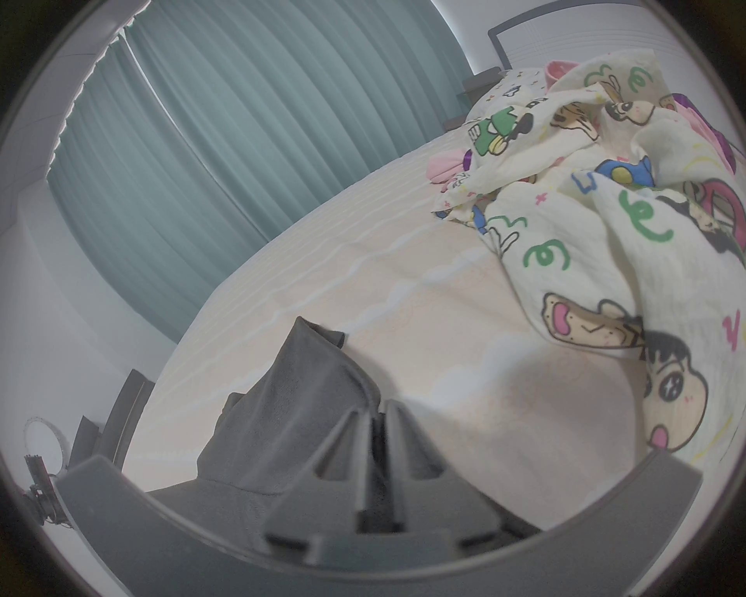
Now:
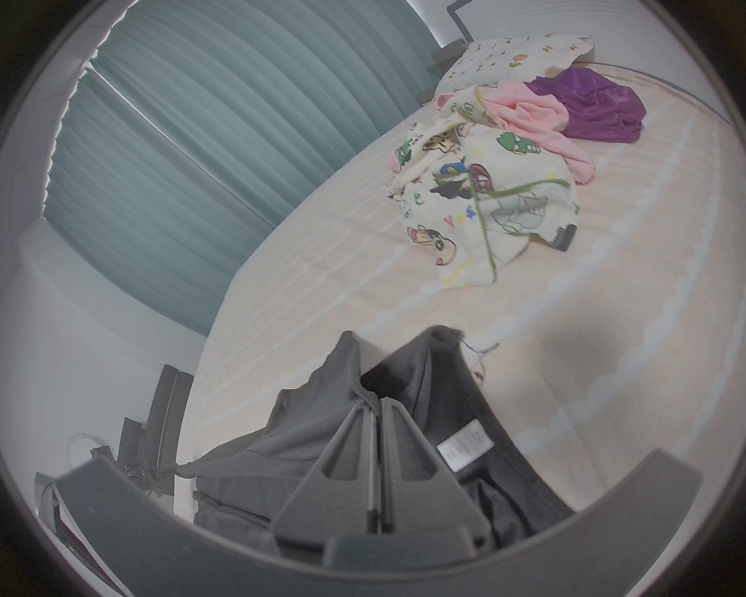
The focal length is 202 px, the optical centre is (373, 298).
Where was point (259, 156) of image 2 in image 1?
[266, 161]
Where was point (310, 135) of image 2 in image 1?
[324, 147]
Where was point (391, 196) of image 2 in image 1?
[442, 213]
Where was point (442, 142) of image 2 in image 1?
[583, 122]
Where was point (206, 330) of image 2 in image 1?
[178, 337]
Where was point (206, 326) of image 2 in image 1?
[179, 333]
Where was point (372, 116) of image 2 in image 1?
[393, 136]
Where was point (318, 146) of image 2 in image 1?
[331, 160]
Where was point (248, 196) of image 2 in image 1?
[246, 203]
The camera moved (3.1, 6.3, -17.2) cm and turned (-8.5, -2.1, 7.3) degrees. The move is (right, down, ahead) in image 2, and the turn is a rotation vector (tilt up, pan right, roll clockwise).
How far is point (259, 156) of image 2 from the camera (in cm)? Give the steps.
Match in image 1: (266, 161)
Lens distortion: too large to triangulate
Estimated depth ≈ 102.5 cm
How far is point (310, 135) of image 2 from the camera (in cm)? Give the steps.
Match in image 1: (324, 147)
Lens distortion: too large to triangulate
Estimated depth ≈ 102.7 cm
